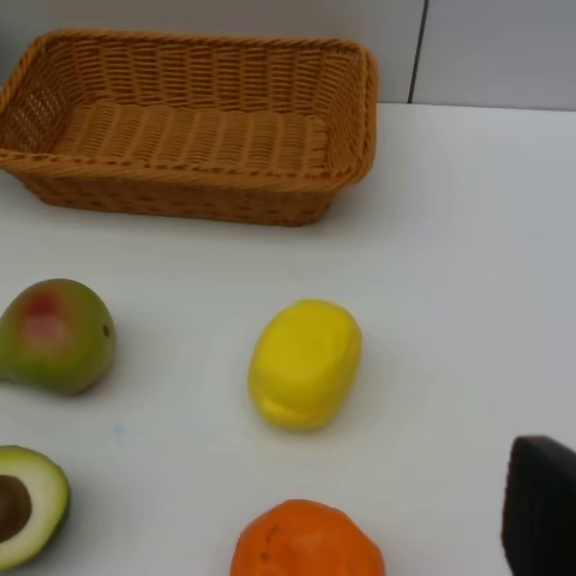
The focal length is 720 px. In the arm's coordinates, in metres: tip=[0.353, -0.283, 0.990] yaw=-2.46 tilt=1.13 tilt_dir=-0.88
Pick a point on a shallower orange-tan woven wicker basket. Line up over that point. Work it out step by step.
Shallower orange-tan woven wicker basket: pixel (179, 193)
Where the gripper would land: below the image
Gap right in the image ≈ -0.025 m
Gap up in the image ≈ 0.355 m
Image right, in the arm's axes = (cos(yaw), sin(yaw)) = (cos(-2.46), sin(-2.46)) = (-0.777, -0.630)
Image up, in the arm's axes = (-sin(yaw), cos(yaw)) = (0.630, -0.777)
Move = gap right × image right + gap up × image up = -0.025 × (-0.777, -0.630) + 0.355 × (0.630, -0.777) = (0.243, -0.260) m
Target = tip + move = (0.353, -0.283) + (0.243, -0.260) = (0.596, -0.543) m
Distance to move = √(0.243² + (-0.260)²) = 0.356 m
Lined up before moving (within 0.02 m)? 0.356 ≥ 0.02, so no
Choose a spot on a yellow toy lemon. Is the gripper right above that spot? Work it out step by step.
Yellow toy lemon: pixel (304, 364)
Where the gripper would land: below the image
Gap right in the image ≈ 0.048 m
Gap up in the image ≈ 0.183 m
Image right, in the arm's axes = (cos(yaw), sin(yaw)) = (cos(-2.46), sin(-2.46)) = (-0.777, -0.630)
Image up, in the arm's axes = (-sin(yaw), cos(yaw)) = (0.630, -0.777)
Move = gap right × image right + gap up × image up = 0.048 × (-0.777, -0.630) + 0.183 × (0.630, -0.777) = (0.078, -0.172) m
Target = tip + move = (0.353, -0.283) + (0.078, -0.172) = (0.431, -0.455) m
Distance to move = √(0.078² + (-0.172)²) = 0.189 m
Lined up (within 0.02 m)? 0.189 ≥ 0.02, so no
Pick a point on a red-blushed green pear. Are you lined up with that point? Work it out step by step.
Red-blushed green pear: pixel (43, 340)
Where the gripper would land: below the image
Gap right in the image ≈ -0.103 m
Gap up in the image ≈ 0.208 m
Image right, in the arm's axes = (cos(yaw), sin(yaw)) = (cos(-2.46), sin(-2.46)) = (-0.777, -0.630)
Image up, in the arm's axes = (-sin(yaw), cos(yaw)) = (0.630, -0.777)
Move = gap right × image right + gap up × image up = -0.103 × (-0.777, -0.630) + 0.208 × (0.630, -0.777) = (0.211, -0.097) m
Target = tip + move = (0.353, -0.283) + (0.211, -0.097) = (0.564, -0.380) m
Distance to move = √(0.211² + (-0.097)²) = 0.232 m
Lined up (within 0.02 m)? 0.232 ≥ 0.02, so no
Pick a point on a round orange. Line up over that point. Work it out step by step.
Round orange: pixel (309, 551)
Where the gripper would land: below the image
Gap right in the image ≈ 0.039 m
Gap up in the image ≈ 0.078 m
Image right, in the arm's axes = (cos(yaw), sin(yaw)) = (cos(-2.46), sin(-2.46)) = (-0.777, -0.630)
Image up, in the arm's axes = (-sin(yaw), cos(yaw)) = (0.630, -0.777)
Move = gap right × image right + gap up × image up = 0.039 × (-0.777, -0.630) + 0.078 × (0.630, -0.777) = (0.019, -0.085) m
Target = tip + move = (0.353, -0.283) + (0.019, -0.085) = (0.372, -0.368) m
Distance to move = √(0.019² + (-0.085)²) = 0.087 m
Lined up before moving (within 0.02 m)? 0.087 ≥ 0.02, so no
